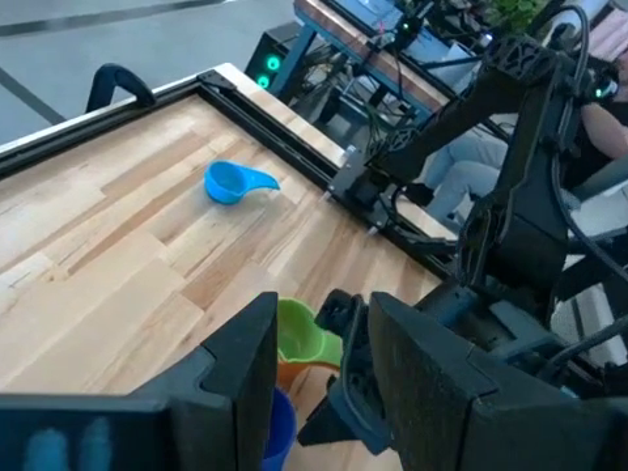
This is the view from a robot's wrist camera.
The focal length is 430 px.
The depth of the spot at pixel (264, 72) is 2.228 m.
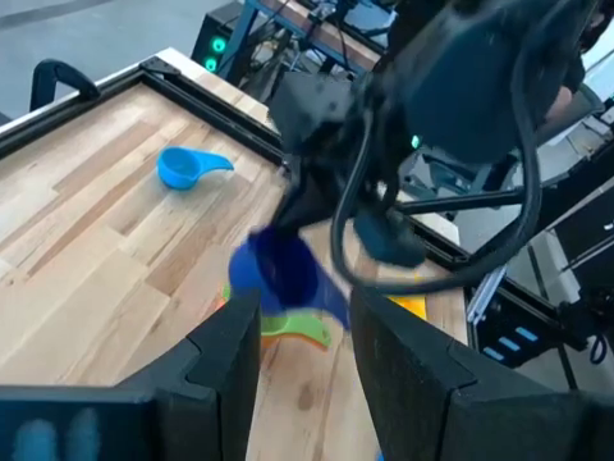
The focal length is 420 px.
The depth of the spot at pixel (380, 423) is 0.087 m.
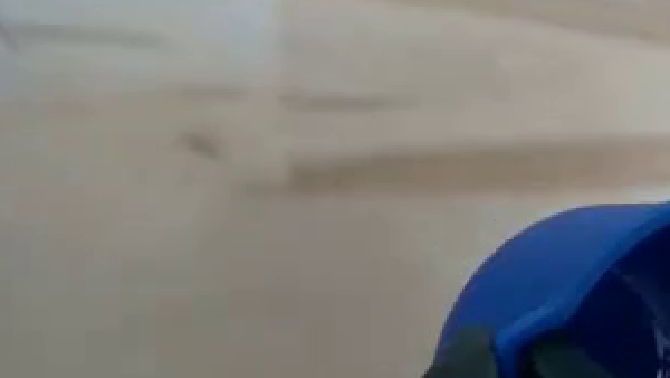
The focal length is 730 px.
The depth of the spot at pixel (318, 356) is 0.147 m.
